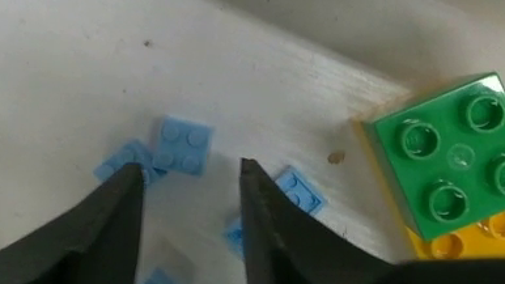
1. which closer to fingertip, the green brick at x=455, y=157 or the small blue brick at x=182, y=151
small blue brick
